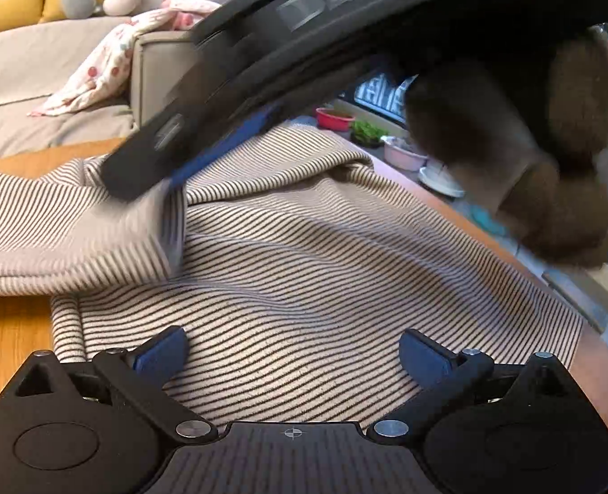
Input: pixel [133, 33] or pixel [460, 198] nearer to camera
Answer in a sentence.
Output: Between pixel [133, 33] and pixel [460, 198], the one that comes first in depth is pixel [133, 33].
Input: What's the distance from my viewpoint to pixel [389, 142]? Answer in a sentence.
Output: The distance from the camera to pixel [389, 142] comes out to 2124 millimeters.
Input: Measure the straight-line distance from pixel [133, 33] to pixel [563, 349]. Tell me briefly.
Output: Pixel [133, 33] and pixel [563, 349] are 882 millimeters apart.
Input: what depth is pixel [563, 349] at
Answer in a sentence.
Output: In this image, the depth of pixel [563, 349] is roughly 168 millimeters.
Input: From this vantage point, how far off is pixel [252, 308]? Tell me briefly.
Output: The photo places pixel [252, 308] at a depth of 152 millimeters.
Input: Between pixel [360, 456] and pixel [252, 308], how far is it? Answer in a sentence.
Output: Measured in 3D, the distance from pixel [252, 308] to pixel [360, 456] is 105 millimeters.
